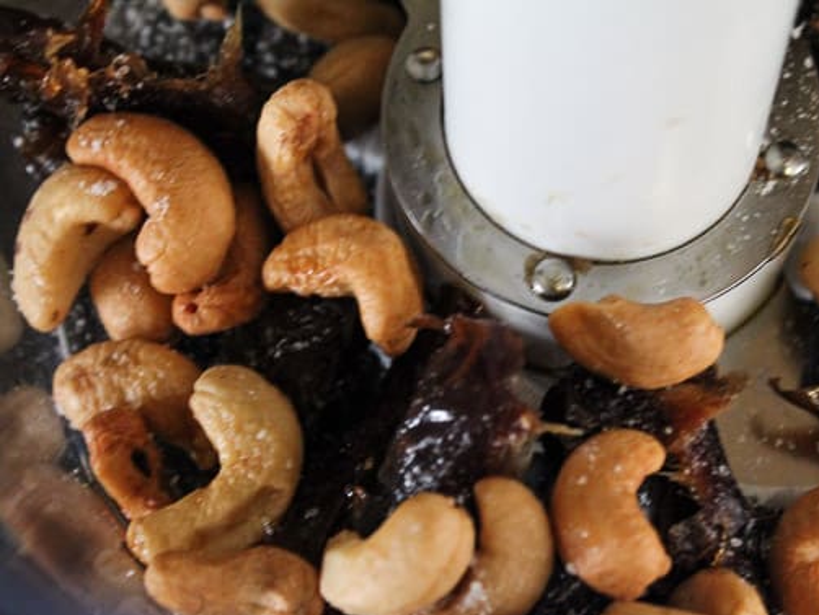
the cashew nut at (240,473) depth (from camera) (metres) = 0.258
